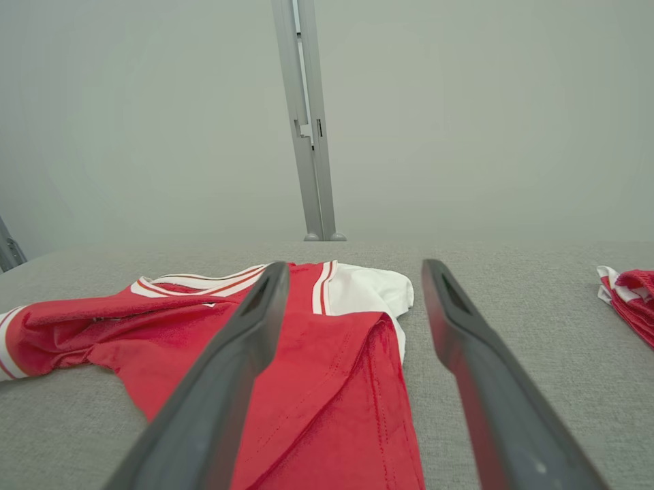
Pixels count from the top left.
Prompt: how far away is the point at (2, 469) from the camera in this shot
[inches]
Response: Around 8.9 in.

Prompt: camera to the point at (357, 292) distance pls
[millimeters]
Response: I'd estimate 308 mm.

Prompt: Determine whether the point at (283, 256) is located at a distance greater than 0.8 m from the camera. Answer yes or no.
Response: No

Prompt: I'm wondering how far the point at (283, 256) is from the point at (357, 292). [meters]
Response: 0.167 m

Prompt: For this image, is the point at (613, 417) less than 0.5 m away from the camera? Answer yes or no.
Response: Yes

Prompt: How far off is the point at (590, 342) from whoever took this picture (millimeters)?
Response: About 258 mm.

